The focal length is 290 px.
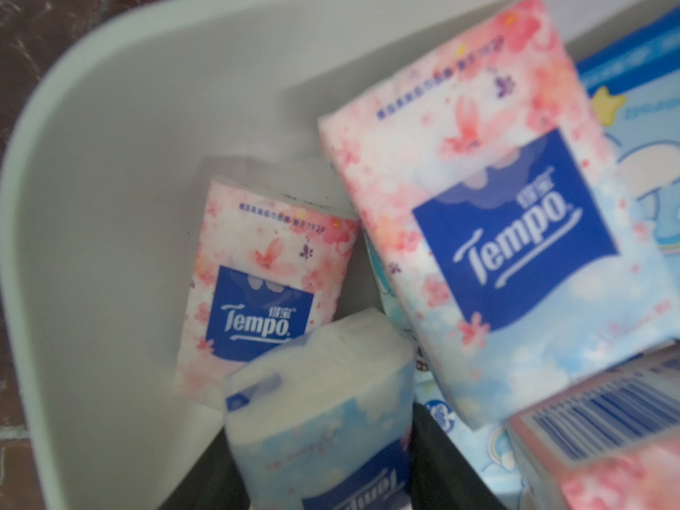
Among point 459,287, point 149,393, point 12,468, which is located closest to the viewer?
point 459,287

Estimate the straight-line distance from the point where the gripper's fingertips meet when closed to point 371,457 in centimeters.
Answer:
2.4

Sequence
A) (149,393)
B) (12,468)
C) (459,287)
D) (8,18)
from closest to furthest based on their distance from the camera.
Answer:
(459,287) → (149,393) → (8,18) → (12,468)

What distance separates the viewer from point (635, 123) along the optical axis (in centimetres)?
6.9

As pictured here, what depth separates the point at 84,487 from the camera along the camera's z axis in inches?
3.02

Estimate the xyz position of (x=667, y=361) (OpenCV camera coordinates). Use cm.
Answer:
(8.3, 2.5, 7.6)

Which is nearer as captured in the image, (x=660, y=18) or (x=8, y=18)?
(x=660, y=18)

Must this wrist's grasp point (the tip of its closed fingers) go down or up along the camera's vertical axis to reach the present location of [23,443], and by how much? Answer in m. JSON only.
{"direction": "down", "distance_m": 0.044}

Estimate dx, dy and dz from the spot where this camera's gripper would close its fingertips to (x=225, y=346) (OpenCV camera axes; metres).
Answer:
(-0.036, -0.021, 0.001)

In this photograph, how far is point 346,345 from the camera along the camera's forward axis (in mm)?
84

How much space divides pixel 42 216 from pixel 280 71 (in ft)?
0.234

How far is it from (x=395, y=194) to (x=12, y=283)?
9.4cm

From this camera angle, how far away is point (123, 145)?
81mm

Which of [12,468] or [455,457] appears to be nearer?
[455,457]

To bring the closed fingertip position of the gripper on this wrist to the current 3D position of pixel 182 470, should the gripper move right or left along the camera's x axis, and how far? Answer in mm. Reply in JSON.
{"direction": "left", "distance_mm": 57}

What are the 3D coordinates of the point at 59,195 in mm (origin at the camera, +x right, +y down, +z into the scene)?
(-75, -15, 73)

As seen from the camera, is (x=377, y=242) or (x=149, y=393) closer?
(x=377, y=242)

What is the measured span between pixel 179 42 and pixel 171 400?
0.116m

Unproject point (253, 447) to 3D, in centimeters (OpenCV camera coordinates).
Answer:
(-1.9, 4.0, 6.2)

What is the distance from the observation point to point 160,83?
0.070 meters

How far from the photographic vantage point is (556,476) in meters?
0.065

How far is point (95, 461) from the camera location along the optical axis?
0.080 m

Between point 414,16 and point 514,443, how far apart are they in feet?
0.349

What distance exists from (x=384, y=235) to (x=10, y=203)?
0.291 feet

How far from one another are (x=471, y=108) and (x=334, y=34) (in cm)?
3.5

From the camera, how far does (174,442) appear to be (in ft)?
0.355

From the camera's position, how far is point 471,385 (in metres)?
0.064
